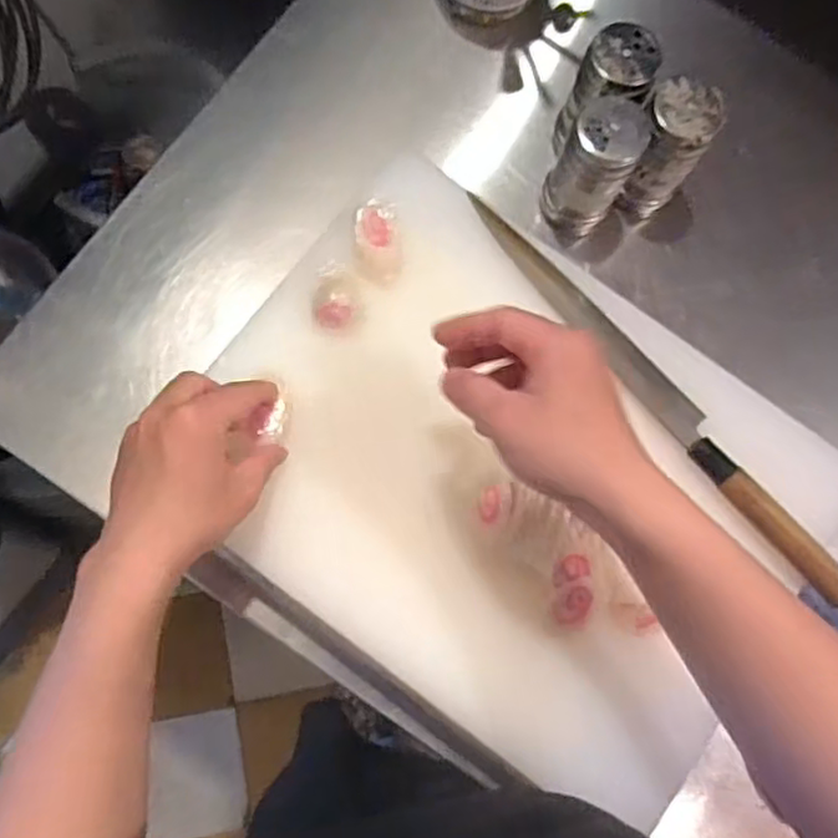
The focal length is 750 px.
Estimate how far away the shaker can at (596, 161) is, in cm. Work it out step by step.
Edge pixels: (631, 100), (558, 237)
Physical size ≈ 11.0 cm
Size in the image = √((631 - 558)² + (237 - 100)²) = 155 px
Distance from the camera = focal length × physical size / size in the image = 750 × 11.0 / 155 = 53.2 cm
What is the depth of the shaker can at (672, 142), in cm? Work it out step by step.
Edge pixels: (686, 76), (639, 225)
Physical size ≈ 11.2 cm
Size in the image = √((686 - 639)² + (225 - 76)²) = 156 px
Distance from the camera = focal length × physical size / size in the image = 750 × 11.2 / 156 = 53.8 cm
